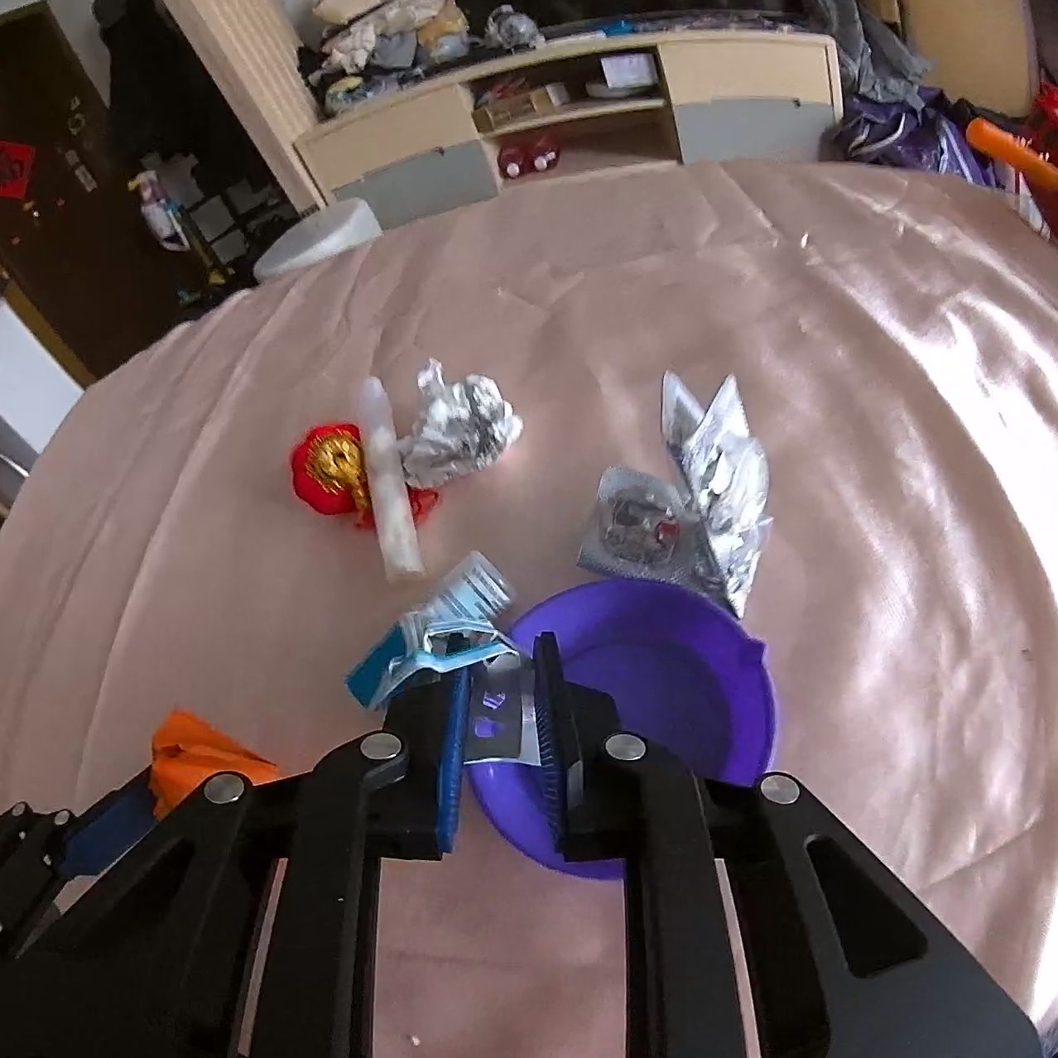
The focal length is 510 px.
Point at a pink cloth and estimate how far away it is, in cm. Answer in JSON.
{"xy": [921, 633], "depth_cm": 10.4}
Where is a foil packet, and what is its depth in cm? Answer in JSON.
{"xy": [462, 431], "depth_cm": 17.3}
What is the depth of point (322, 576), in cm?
18.6
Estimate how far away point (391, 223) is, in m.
1.28
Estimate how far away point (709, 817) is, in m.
0.07
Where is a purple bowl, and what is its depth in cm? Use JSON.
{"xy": [683, 670], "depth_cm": 12.5}
